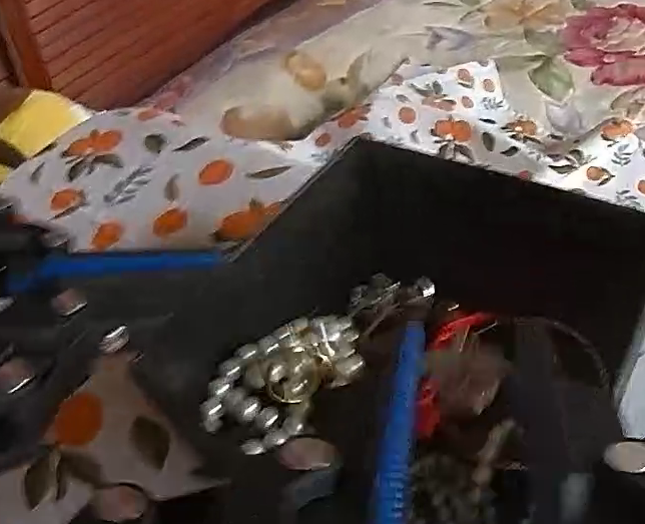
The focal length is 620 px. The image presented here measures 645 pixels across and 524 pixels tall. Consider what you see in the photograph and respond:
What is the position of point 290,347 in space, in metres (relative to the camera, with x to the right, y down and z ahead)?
(-0.011, 0.029, 0.208)

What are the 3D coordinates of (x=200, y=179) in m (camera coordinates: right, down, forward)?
(-0.069, -0.044, 0.341)

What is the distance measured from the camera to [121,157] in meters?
0.376

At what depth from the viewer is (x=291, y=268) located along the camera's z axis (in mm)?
227

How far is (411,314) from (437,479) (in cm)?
6.3

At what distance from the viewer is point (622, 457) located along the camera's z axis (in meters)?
0.073

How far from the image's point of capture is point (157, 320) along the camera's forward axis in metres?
0.146

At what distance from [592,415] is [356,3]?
3.443 ft

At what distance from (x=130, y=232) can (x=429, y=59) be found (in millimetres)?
709

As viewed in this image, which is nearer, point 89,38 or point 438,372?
point 438,372

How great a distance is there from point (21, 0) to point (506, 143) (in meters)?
0.711

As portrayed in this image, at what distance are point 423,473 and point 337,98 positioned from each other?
72.7 centimetres

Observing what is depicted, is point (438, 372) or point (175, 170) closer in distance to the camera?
point (438, 372)

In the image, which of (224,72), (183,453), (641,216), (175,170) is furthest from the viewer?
(224,72)

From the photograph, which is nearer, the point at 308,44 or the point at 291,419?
the point at 291,419

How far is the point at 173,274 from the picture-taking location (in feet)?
0.503

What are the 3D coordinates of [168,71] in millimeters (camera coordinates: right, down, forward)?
(-284, -325, 1042)

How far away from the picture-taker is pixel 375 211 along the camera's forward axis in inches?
9.66

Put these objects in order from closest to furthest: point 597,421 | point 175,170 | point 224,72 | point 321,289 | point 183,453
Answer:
point 597,421, point 183,453, point 321,289, point 175,170, point 224,72

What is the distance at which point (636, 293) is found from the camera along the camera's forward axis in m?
0.174

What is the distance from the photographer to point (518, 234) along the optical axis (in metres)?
0.210

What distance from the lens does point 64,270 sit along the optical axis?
14.2cm
